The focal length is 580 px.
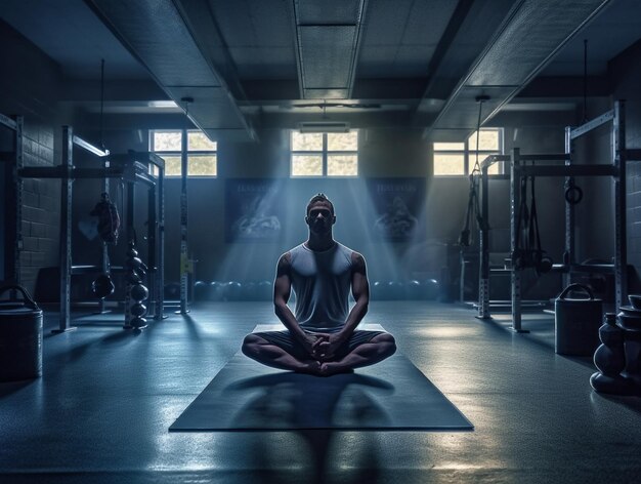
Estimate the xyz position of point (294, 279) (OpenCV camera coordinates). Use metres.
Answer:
(-0.15, 0.22, 3.36)

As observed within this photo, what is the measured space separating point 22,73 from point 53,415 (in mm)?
6415

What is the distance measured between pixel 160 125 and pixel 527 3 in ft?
23.4

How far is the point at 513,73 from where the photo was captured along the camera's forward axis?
20.1 feet

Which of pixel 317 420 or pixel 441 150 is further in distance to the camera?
pixel 441 150

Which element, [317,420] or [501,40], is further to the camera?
[501,40]

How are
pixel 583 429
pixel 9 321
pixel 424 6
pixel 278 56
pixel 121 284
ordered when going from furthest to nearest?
pixel 121 284, pixel 278 56, pixel 424 6, pixel 9 321, pixel 583 429

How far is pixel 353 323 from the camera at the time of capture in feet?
10.3

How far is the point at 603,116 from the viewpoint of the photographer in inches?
188

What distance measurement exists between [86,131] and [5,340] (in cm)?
754

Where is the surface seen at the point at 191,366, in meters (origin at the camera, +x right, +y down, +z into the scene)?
(-0.81, 0.78, 3.63)

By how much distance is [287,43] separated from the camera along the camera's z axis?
732 centimetres

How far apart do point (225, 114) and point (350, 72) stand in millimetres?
2035

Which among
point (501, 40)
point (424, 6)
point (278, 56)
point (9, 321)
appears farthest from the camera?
point (278, 56)

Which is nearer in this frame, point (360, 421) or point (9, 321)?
point (360, 421)

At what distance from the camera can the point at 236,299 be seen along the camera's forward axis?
952 cm

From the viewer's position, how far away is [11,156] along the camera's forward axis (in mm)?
4871

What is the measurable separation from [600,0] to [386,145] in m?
6.13

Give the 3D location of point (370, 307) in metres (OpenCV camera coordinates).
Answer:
(0.71, 0.93, 8.26)

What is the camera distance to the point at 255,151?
10422 millimetres

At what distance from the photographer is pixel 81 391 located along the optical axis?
2969mm

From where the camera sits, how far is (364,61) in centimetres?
796

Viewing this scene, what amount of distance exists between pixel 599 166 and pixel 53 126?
7.56 meters
